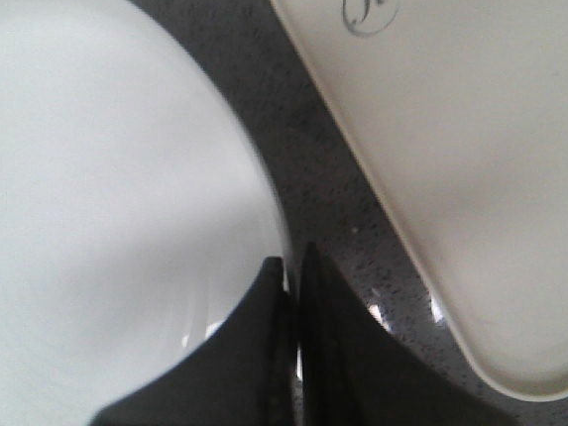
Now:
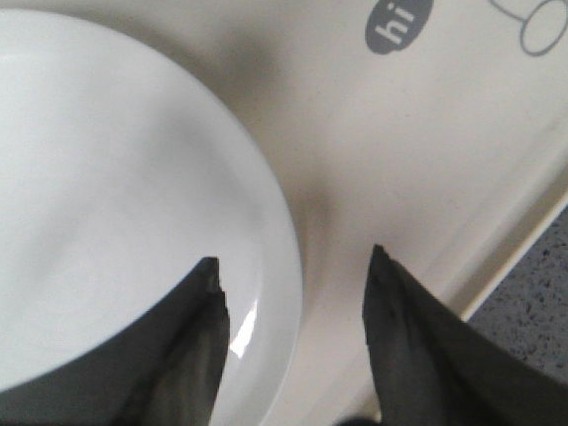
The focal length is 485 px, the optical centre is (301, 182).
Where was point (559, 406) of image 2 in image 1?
on the gripper
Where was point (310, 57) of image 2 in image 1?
out of view
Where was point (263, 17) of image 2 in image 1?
out of view
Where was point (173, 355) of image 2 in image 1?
on the gripper
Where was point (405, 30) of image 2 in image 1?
out of view
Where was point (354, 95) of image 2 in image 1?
out of view
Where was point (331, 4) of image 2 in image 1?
out of view
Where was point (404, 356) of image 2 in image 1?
on the gripper
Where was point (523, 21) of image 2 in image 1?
out of view
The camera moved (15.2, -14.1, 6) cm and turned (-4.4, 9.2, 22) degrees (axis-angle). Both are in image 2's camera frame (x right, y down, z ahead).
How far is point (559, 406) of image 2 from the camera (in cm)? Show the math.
In image 1: it moves with the camera, so can't triangulate
Estimated depth ≈ 6.5 cm
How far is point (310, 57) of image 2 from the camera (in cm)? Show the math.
In image 1: out of view, so can't triangulate
Estimated depth ≈ 17.5 cm
